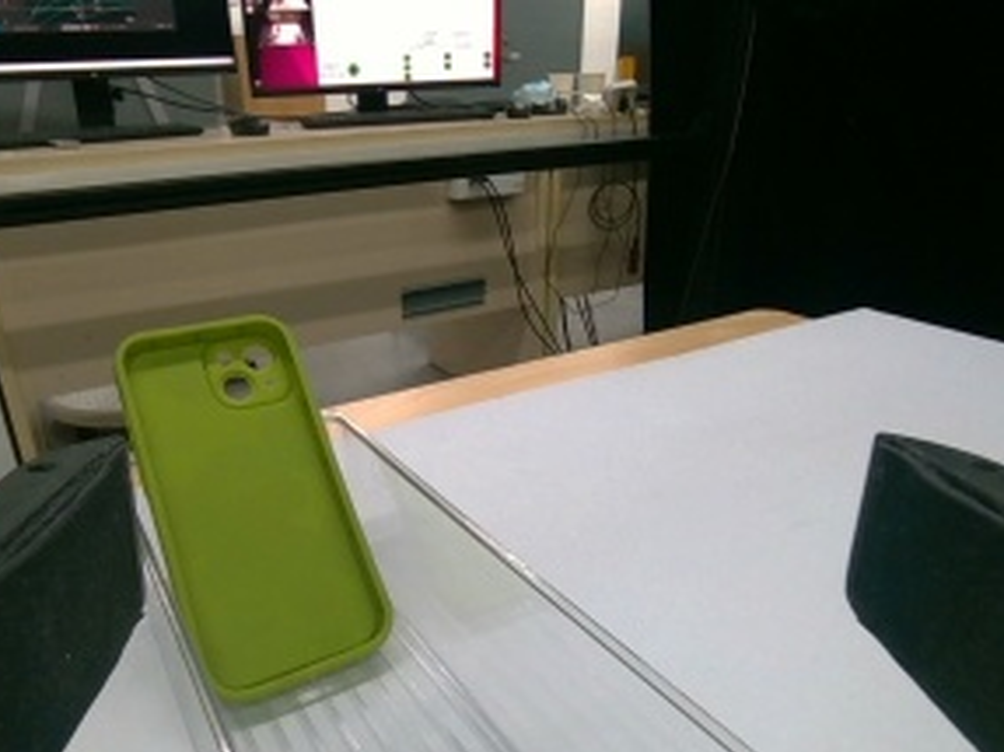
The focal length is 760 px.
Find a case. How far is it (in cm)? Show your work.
Location: (250, 508)
Opposite edges: (184, 328), (311, 680)
Size in the image = √((311 - 184)² + (680 - 328)²) = 374 px
Actual size ≈ 15.4 cm
Distance = focal length × actual size / size in the image = 760 × 15.4 / 374 = 31.3 cm
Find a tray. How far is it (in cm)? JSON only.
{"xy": [578, 701], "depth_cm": 27.4}
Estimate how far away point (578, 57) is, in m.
2.77
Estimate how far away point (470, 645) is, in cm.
30.4
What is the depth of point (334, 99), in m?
1.89
